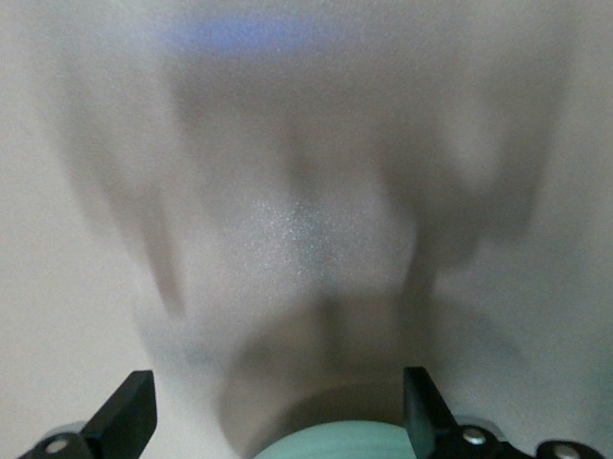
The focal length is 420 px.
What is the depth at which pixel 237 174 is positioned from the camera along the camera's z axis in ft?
0.44

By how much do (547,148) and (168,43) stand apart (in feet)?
0.38

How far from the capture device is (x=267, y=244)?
0.15 m

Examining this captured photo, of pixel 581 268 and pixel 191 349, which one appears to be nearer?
pixel 581 268

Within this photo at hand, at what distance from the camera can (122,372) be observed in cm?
17.8

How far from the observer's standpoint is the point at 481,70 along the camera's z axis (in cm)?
11.8

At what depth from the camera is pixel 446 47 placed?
116 millimetres

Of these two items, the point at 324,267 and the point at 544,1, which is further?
the point at 324,267

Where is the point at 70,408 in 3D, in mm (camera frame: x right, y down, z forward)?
(-106, 80, 190)

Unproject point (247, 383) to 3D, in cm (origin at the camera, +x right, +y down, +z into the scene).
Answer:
(-2.5, 6.5, 17.9)

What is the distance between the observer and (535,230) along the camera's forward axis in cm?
14.1

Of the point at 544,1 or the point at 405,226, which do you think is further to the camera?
the point at 405,226

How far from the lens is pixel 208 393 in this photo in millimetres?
183

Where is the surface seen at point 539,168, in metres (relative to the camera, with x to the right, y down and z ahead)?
(0.073, -0.019, 0.131)

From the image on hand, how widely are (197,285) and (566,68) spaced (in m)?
0.14

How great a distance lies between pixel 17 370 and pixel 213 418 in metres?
0.09

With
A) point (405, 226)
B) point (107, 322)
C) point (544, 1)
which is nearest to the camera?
point (544, 1)

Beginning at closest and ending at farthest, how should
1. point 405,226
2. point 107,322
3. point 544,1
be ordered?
point 544,1 < point 405,226 < point 107,322

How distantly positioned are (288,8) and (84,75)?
6.3 cm

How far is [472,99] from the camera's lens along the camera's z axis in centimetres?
12.2

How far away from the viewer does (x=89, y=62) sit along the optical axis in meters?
0.12

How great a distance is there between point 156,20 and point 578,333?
182mm

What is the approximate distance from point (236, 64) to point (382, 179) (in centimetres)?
5.6
